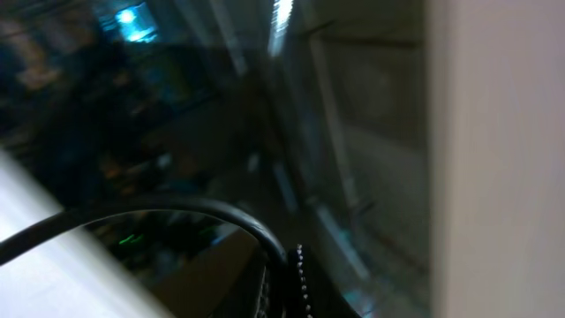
**Range to pixel 202,164?**
Seen from the camera, pixel 202,164 lies at a depth of 10.7 ft.

**Find the distance between pixel 124,53 and pixel 33,279.**
The distance separating pixel 124,53 and pixel 33,279 is roughly 9.3 ft.

**How long would a straight line from pixel 202,164 to pixel 291,53 be?**
The distance of pixel 202,164 from pixel 291,53 is about 5.1 ft.

**How far does the camera sit from pixel 124,53?**
In this image, the depth of pixel 124,53 is roughly 9.0 ft.

**Please identify which of pixel 302,150 and pixel 33,279 is nearest the camera.**
Of pixel 302,150 and pixel 33,279, the camera is closer to pixel 33,279.

